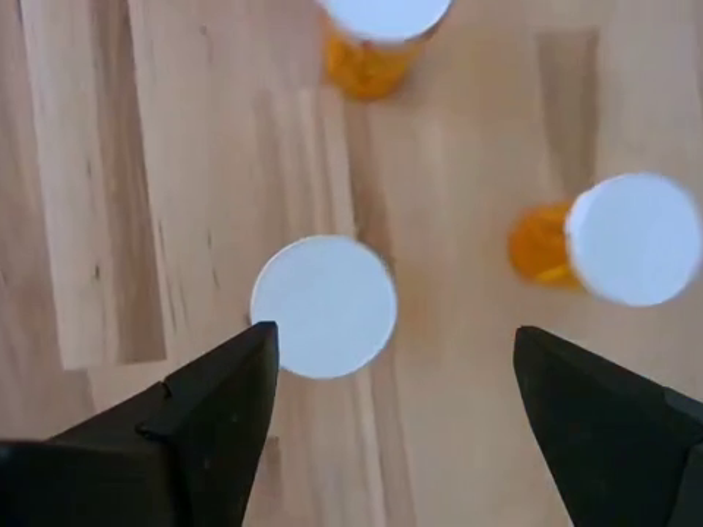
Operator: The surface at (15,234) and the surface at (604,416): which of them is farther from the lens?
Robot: surface at (15,234)
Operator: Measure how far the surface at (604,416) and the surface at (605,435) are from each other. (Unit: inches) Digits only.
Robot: 0.1
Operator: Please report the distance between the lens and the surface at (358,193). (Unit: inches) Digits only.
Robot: 8.4
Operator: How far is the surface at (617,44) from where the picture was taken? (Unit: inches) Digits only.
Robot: 8.7
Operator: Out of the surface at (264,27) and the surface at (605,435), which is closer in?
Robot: surface at (605,435)
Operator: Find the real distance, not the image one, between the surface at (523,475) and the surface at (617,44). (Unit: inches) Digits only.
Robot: 8.2
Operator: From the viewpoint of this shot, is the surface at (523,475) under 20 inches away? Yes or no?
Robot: Yes
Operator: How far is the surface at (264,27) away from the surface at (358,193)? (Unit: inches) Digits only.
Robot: 3.3
